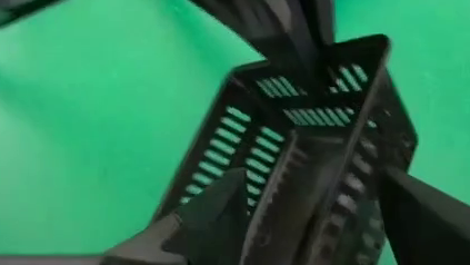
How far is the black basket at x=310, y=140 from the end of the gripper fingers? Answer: 4.1 inches
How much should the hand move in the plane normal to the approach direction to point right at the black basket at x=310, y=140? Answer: right: 0.3 inches, down: 1.2 inches
